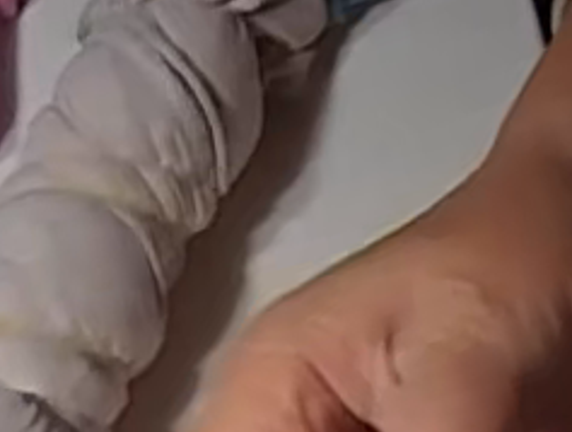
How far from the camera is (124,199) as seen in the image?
356mm

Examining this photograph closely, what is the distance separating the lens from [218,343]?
0.387 m

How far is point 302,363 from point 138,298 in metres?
0.104

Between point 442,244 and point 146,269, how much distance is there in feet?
0.355

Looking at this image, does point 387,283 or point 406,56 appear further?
point 406,56

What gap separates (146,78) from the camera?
1.192ft

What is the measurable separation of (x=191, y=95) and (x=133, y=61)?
1.9 centimetres

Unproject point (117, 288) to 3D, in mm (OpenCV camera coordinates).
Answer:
(-40, 17, 342)

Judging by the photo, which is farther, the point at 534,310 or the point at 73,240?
the point at 73,240

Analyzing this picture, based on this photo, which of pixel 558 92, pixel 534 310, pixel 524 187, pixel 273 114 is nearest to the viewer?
pixel 534 310

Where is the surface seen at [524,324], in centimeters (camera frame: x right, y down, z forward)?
(4.0, 1.8, 24.2)

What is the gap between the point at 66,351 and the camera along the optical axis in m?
0.334

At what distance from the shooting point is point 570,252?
10.20 inches

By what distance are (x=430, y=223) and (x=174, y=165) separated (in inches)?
4.12

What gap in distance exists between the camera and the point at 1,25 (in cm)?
44.3

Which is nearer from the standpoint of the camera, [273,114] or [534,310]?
[534,310]

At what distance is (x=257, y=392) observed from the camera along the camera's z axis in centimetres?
25.1

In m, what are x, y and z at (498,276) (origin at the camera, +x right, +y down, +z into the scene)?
(0.037, 0.011, 0.253)

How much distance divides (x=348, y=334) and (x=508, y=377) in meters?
0.035

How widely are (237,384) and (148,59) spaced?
0.135m

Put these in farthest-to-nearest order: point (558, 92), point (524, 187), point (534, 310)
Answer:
point (558, 92), point (524, 187), point (534, 310)

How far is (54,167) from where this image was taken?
14.02 inches

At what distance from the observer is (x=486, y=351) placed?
23.4 cm
